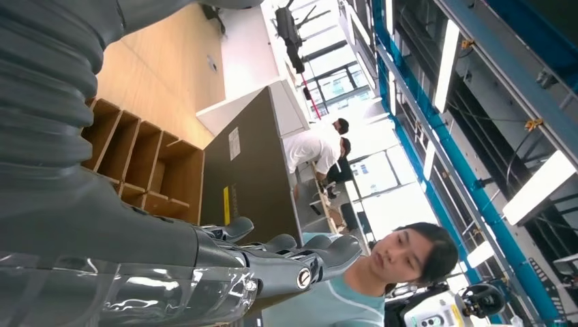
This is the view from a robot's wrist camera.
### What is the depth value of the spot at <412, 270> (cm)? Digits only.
78.7

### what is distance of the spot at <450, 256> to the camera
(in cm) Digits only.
76.8

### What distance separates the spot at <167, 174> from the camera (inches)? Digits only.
15.6

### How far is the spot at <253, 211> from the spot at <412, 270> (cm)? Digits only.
56.3

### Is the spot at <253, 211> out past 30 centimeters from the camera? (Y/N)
Y

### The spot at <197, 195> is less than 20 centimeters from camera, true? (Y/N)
N

